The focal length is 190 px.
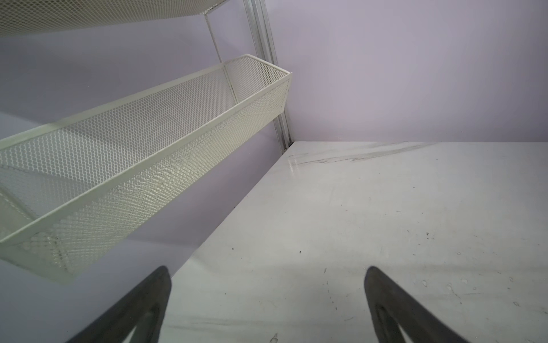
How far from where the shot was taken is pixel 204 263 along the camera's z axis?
0.972 ft

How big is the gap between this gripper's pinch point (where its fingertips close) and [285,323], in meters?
0.148

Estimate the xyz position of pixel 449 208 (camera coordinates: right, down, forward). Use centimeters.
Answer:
(23.4, 4.8, 24.9)

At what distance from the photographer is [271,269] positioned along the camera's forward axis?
0.838ft

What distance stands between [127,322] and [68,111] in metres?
0.258

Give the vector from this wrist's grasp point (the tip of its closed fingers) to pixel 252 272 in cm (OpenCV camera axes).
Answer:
(-2.1, 8.0, 16.6)

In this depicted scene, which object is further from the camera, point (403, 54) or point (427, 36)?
point (403, 54)

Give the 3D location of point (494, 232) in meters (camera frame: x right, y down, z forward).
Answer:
(0.248, 0.065, 0.211)

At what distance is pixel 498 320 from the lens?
0.158 meters

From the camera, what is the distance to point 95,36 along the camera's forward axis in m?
0.228

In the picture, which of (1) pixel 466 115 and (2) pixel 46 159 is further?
(1) pixel 466 115

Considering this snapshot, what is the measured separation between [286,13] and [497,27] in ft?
1.139

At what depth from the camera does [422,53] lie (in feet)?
1.093

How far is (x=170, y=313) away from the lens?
0.816 feet

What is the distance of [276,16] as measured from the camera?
43.5cm

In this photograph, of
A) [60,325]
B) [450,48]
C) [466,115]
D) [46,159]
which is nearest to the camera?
[46,159]

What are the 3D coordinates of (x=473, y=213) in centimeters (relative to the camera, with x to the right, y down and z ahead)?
(25.0, 5.1, 23.5)

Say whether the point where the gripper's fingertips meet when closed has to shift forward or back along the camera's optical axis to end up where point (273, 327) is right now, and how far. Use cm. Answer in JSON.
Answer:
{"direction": "forward", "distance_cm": 10.7}

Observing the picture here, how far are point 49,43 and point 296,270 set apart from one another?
1.183 ft

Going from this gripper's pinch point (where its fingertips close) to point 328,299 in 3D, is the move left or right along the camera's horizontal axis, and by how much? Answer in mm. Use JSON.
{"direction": "right", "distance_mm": 65}

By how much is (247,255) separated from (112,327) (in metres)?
0.236

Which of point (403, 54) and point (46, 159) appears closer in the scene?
point (46, 159)

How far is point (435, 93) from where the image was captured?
0.351m

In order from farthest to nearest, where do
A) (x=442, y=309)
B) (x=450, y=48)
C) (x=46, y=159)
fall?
1. (x=450, y=48)
2. (x=46, y=159)
3. (x=442, y=309)

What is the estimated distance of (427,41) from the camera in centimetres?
32.2

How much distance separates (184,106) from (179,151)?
0.541 ft

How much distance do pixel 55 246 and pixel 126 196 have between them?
0.045 m
